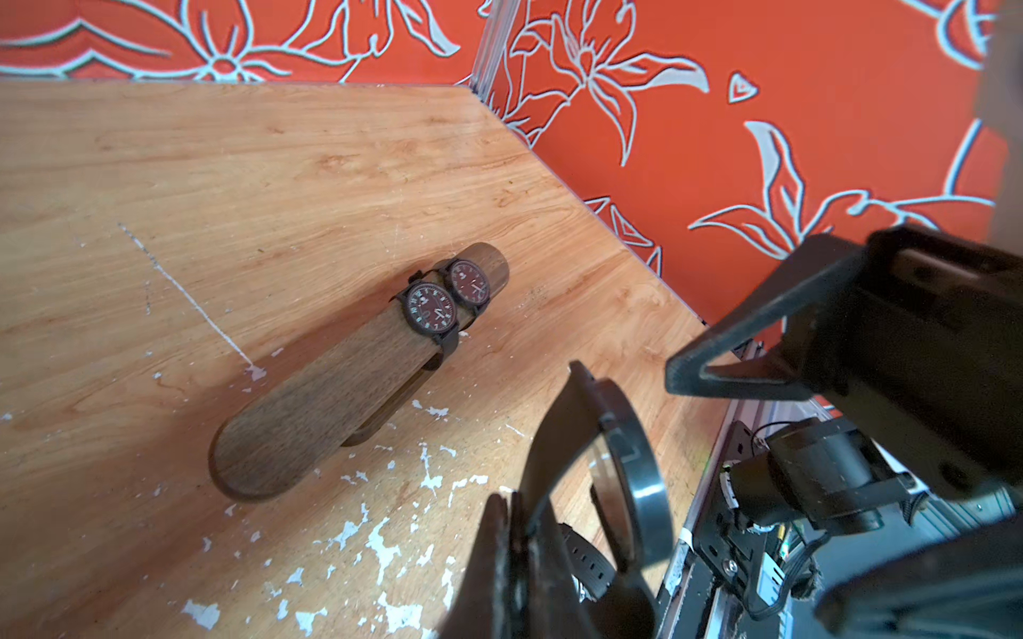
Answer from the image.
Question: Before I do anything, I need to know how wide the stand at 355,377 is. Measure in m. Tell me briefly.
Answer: 0.05 meters wide.

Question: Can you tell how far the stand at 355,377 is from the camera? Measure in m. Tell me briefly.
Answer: 0.23 meters from the camera.

